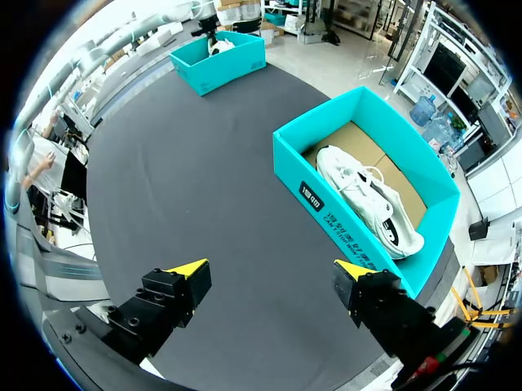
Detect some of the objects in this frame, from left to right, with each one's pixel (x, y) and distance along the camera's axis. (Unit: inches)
1. white sneaker: [380, 207], 10.4 in
2. teal cardboard box: [409, 153], 12.7 in

